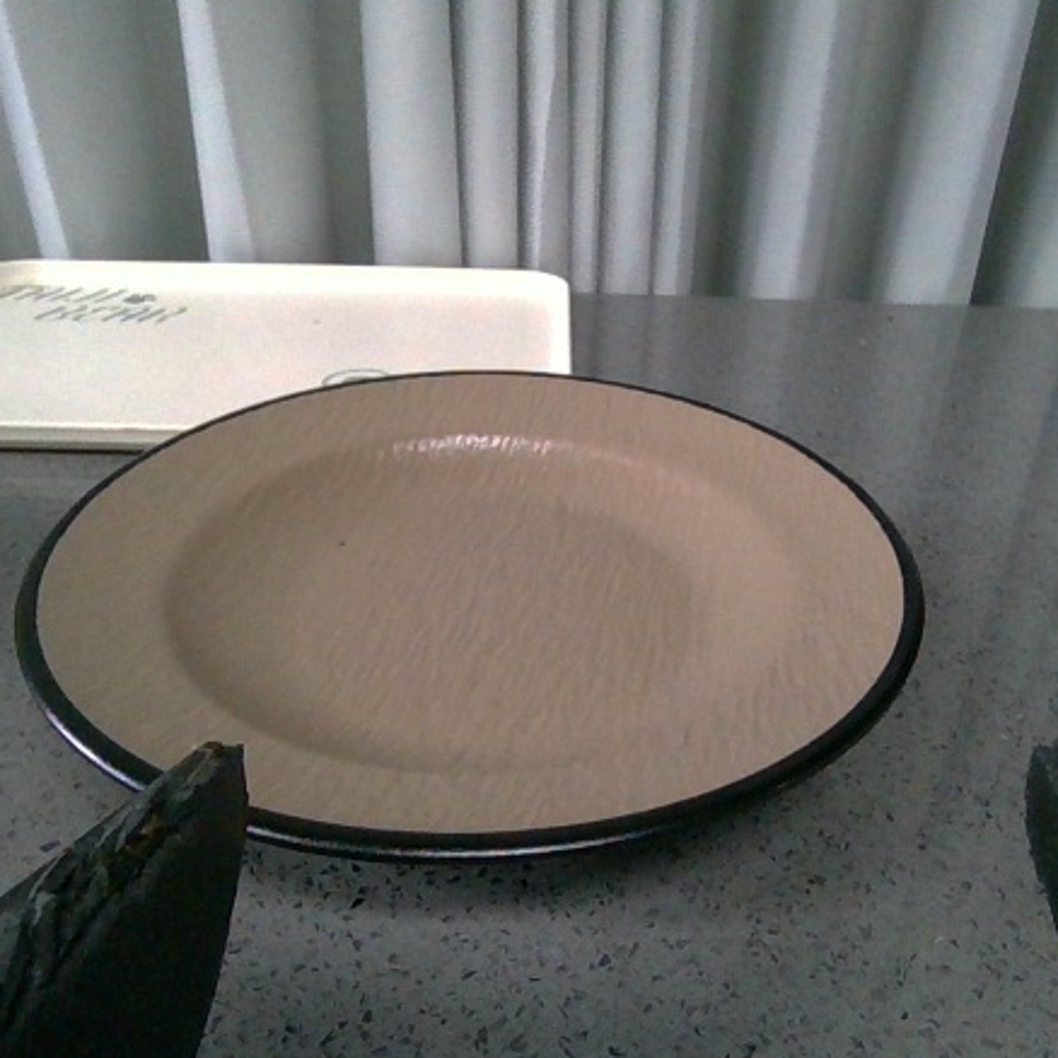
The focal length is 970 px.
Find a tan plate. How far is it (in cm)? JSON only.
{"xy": [491, 612], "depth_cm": 27.2}
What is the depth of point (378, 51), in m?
0.575
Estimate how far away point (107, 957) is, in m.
0.073
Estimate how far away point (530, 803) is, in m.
0.175
